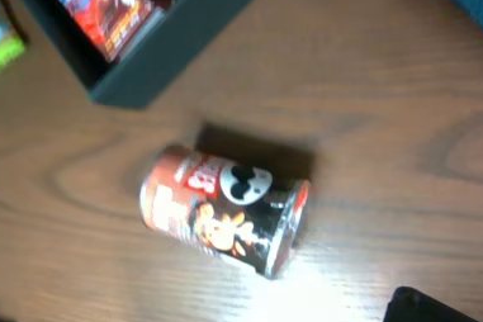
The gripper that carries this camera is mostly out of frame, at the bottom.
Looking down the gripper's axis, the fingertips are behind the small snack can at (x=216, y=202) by 0.16 metres.
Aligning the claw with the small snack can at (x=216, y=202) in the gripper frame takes 0.02 metres right and 0.06 metres down.
